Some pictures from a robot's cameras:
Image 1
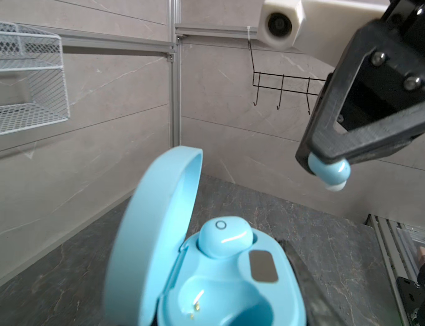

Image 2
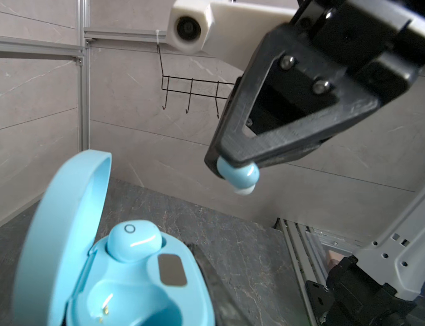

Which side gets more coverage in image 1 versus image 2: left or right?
left
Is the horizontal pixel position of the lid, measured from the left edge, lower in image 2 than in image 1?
yes
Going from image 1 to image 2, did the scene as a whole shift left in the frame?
yes
